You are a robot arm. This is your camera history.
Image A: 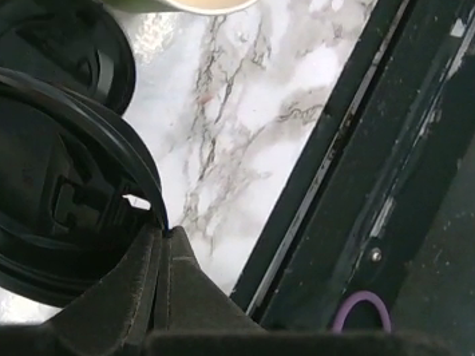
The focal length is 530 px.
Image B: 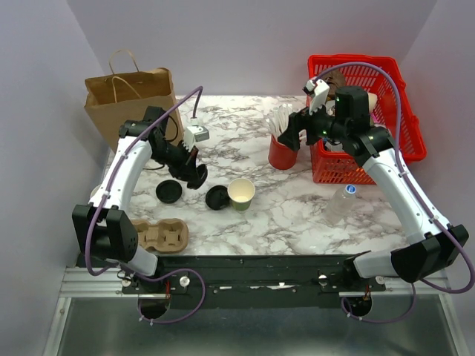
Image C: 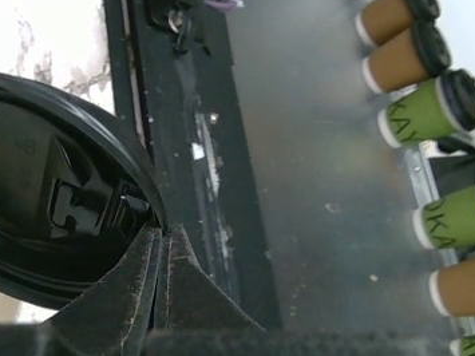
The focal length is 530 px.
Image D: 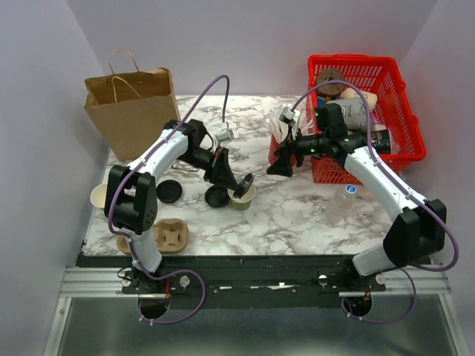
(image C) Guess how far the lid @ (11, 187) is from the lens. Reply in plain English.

It's about 158 millimetres away.

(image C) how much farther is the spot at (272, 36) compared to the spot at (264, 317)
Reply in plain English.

Around 172 millimetres deeper.

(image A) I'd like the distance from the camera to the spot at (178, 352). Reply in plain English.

Close to 34 millimetres.

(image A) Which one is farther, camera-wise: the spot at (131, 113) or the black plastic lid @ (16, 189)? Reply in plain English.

The spot at (131, 113) is the more distant one.

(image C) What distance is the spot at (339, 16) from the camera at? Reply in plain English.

814 millimetres, roughly.

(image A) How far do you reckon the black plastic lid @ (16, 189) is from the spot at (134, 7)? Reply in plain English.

I'd say 147 millimetres.

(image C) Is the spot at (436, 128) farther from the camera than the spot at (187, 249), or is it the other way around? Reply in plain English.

Probably the spot at (436, 128).

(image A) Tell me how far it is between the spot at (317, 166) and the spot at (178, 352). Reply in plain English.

They're about 389 millimetres apart.

